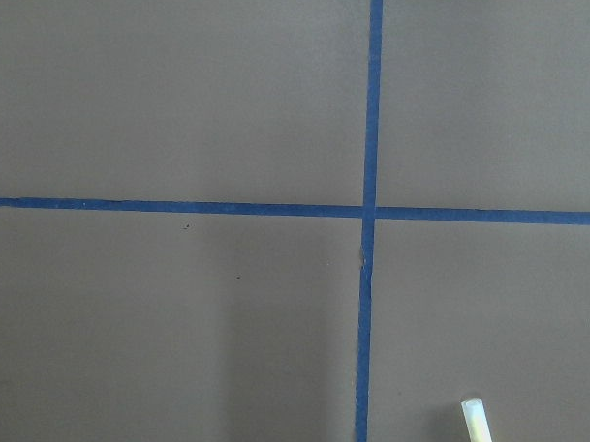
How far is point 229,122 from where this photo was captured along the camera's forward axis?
1.288ft

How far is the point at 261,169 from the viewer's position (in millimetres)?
387

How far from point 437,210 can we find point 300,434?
220 millimetres

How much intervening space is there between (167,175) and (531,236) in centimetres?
31.0

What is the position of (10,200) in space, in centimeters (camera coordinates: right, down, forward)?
(-27.0, -1.9, 42.4)

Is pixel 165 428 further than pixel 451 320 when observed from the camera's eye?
Yes

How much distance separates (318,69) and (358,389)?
0.893ft

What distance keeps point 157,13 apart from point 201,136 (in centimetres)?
12.3

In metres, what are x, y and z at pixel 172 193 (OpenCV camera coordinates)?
(-0.109, -0.024, 0.400)

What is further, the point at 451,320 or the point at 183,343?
the point at 183,343

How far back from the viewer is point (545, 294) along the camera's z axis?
1.148 feet

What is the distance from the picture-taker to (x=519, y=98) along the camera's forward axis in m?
0.355

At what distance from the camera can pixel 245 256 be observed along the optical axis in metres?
0.388

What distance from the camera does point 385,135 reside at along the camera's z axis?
1.219ft

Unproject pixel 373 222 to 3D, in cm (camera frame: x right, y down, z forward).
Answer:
(6.5, 0.2, 37.2)

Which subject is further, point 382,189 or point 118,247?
point 118,247

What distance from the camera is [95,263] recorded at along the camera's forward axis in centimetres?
41.0

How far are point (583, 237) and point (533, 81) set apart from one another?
5.08 inches

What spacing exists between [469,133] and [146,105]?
0.923 feet

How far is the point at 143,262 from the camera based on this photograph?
402 mm

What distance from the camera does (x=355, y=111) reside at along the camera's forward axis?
0.375 m
